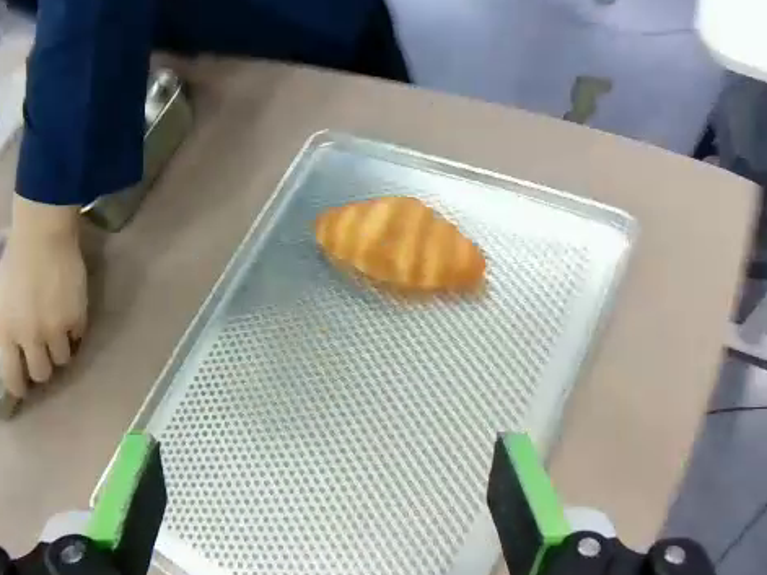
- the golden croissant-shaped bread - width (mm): 69
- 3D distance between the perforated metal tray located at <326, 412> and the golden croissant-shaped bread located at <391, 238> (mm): 140
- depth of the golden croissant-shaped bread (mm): 434
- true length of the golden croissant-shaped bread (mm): 125
